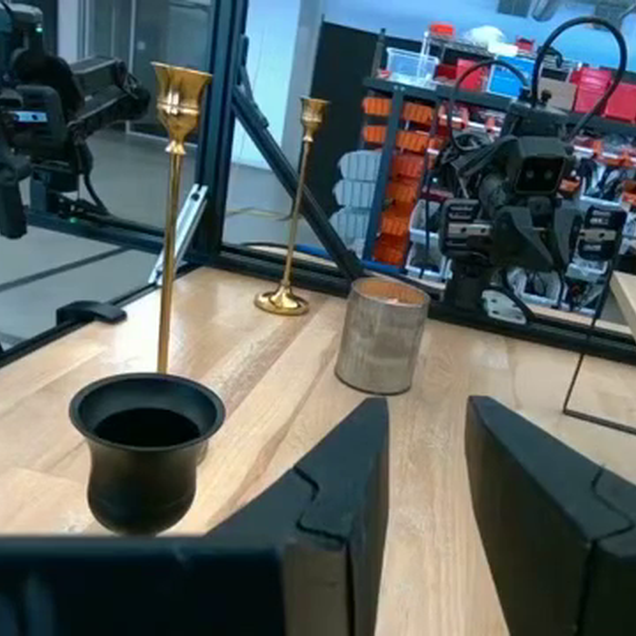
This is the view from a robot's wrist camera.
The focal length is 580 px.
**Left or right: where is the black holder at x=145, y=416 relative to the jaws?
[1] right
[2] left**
2

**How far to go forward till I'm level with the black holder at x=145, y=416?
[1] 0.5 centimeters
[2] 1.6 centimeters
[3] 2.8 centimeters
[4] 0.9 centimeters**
3

